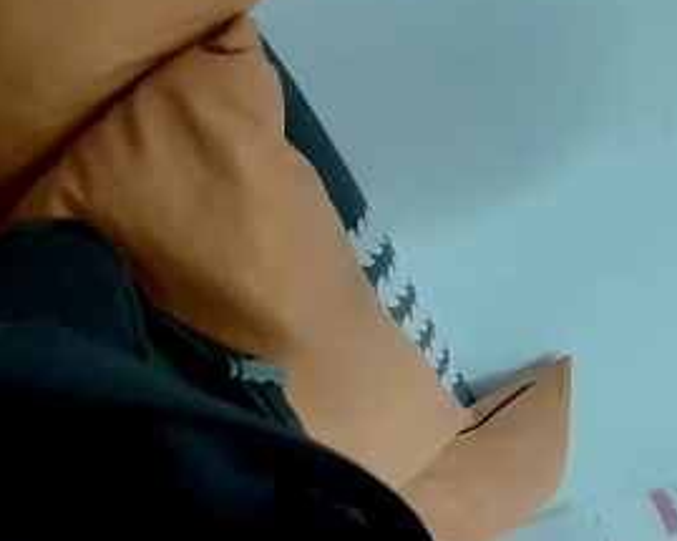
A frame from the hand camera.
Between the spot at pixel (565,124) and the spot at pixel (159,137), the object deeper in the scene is the spot at pixel (565,124).
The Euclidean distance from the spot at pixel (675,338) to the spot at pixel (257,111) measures 84.9 centimetres.
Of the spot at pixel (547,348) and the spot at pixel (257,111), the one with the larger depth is the spot at pixel (547,348).
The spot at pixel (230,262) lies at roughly 25.9 centimetres from the camera.
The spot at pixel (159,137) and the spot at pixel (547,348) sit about 65.1 centimetres from each other.
